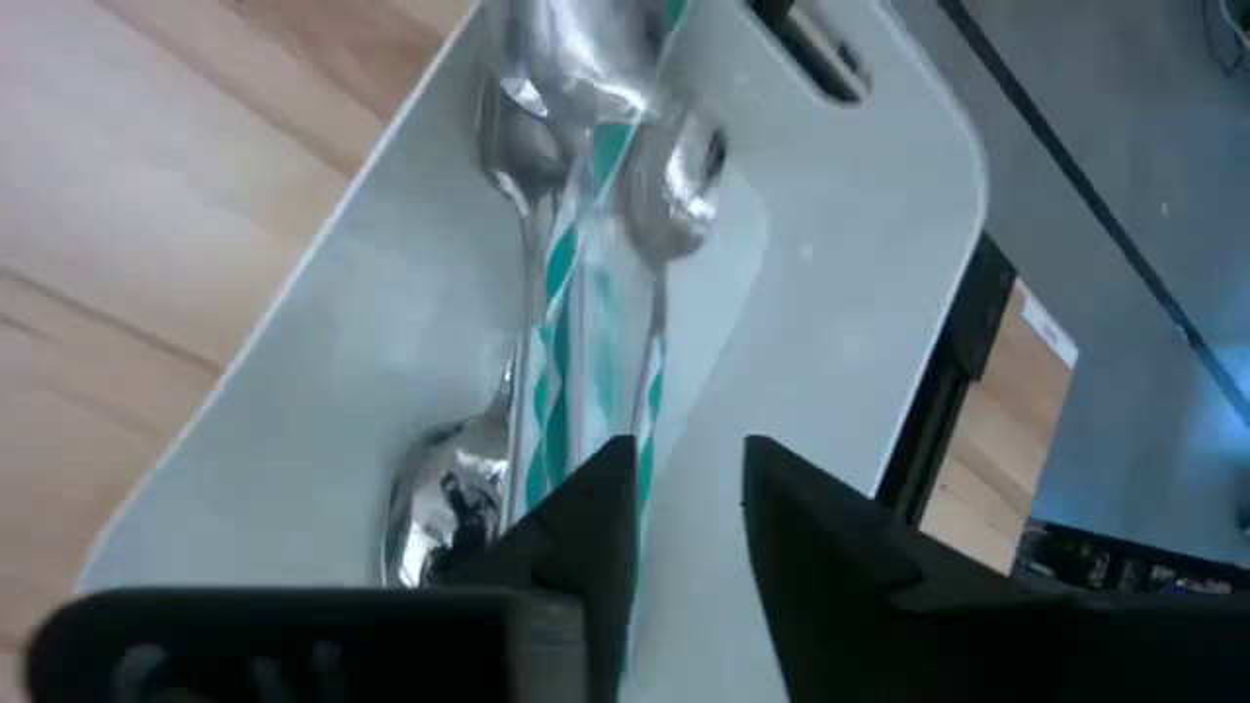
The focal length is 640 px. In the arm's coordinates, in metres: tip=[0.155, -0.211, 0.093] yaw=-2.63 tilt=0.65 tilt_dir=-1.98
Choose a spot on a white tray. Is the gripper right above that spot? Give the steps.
White tray: at (821, 254)
Spot straight below the gripper: (557, 428)
Error right in the picture ≈ 0.088 m
Error up in the picture ≈ 0.050 m
Picture right, in the arm's axes = (cos(yaw), sin(yaw)) = (cos(-2.63), sin(-2.63)) = (-0.872, -0.490)
Picture up, in the arm's axes = (-sin(yaw), cos(yaw)) = (0.490, -0.872)
Move = error right × picture right + error up × picture up = 0.088 × (-0.872, -0.490) + 0.050 × (0.490, -0.872) = (-0.052, -0.087) m
Goal = tip + move = (0.155, -0.211) + (-0.052, -0.087) = (0.103, -0.298) m
Distance to move = √((-0.052)² + (-0.087)²) = 0.101 m
Lined up (within 0.02 m)? 0.101 ≥ 0.02, so no
